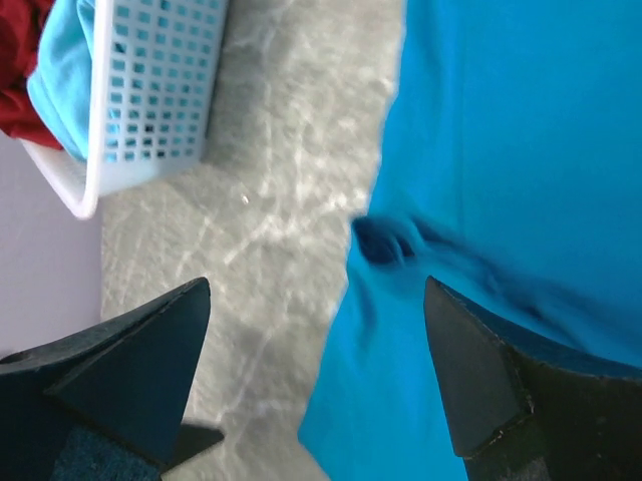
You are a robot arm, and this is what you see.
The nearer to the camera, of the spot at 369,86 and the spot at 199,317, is the spot at 199,317.
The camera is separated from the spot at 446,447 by 21.2 cm.
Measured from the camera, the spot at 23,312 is 58.7 cm away.
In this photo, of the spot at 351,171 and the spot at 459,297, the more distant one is the spot at 351,171.
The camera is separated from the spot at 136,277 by 49.9 cm.
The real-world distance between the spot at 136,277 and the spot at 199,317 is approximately 41.5 cm.
